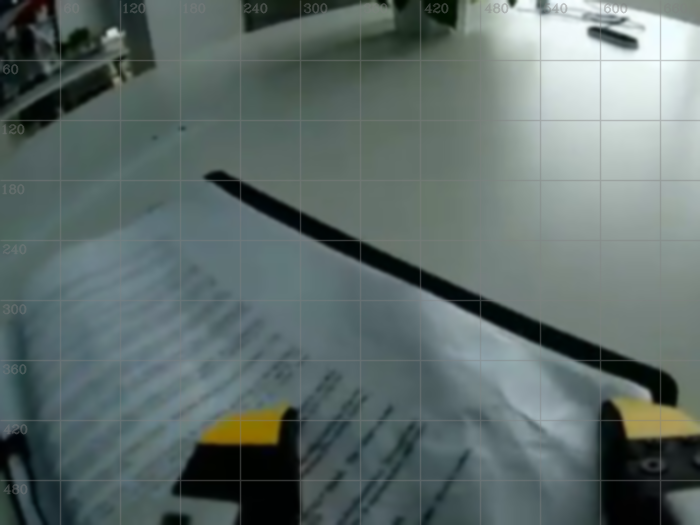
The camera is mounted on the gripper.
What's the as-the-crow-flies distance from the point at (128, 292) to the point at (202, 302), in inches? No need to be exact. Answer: 2 inches
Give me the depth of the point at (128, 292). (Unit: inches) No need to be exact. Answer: 8 inches
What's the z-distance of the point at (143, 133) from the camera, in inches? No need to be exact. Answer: 17 inches
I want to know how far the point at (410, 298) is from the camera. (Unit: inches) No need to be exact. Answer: 6 inches
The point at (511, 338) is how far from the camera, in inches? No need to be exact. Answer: 5 inches
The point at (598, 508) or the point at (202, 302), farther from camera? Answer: the point at (202, 302)
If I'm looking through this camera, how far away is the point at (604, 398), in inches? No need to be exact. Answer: 4 inches
